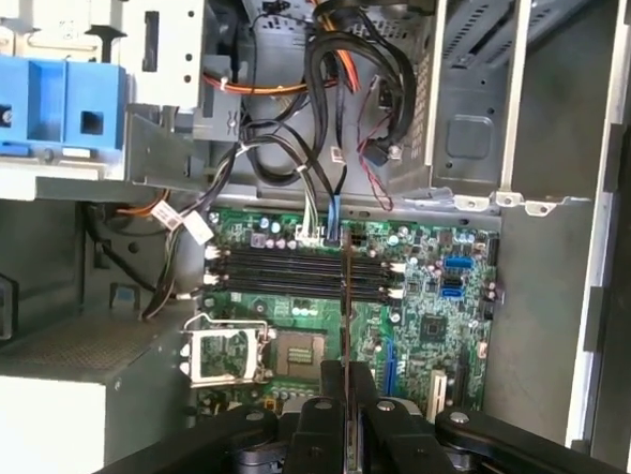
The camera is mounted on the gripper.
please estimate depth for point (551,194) About 0.257 meters
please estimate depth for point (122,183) About 0.304 meters
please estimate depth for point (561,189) About 0.242 meters
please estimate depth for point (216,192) About 0.318 meters
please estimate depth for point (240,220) About 0.355 meters
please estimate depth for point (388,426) About 0.105 meters
